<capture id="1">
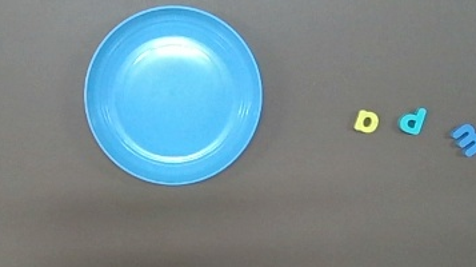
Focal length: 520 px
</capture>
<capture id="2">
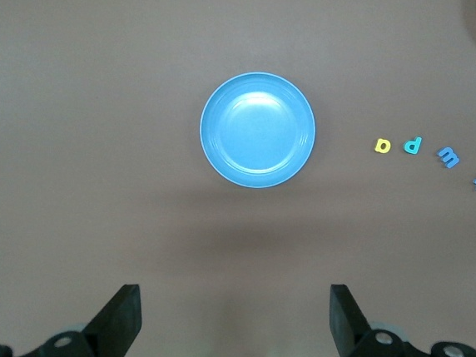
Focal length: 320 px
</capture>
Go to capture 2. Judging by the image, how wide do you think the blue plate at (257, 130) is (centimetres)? 19.7 centimetres
